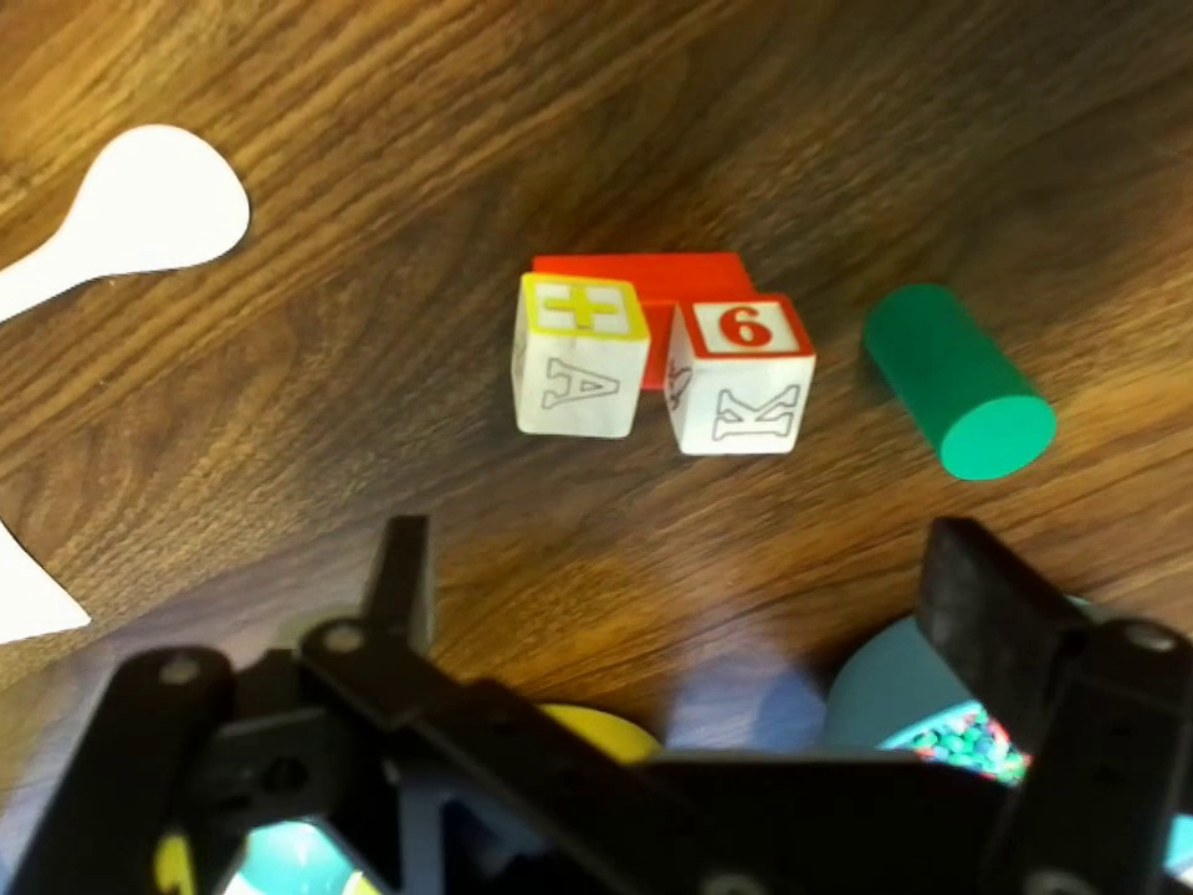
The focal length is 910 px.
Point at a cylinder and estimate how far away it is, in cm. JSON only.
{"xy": [984, 418], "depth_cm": 23.1}
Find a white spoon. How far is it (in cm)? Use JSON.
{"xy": [155, 219], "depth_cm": 24.4}
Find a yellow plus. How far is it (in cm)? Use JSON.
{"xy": [575, 302], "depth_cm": 22.4}
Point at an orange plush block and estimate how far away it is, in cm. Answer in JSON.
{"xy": [675, 277], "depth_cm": 25.1}
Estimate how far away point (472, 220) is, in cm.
25.6
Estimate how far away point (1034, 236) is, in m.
0.265
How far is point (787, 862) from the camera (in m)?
0.080
